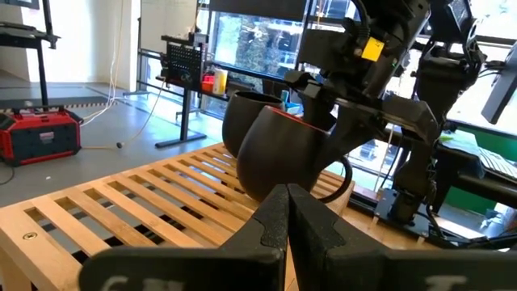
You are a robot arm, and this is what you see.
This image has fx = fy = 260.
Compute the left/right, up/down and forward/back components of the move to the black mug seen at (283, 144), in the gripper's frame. right: 13 millimetres, down: 38 millimetres, forward: 172 millimetres
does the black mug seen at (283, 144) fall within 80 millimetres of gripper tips no
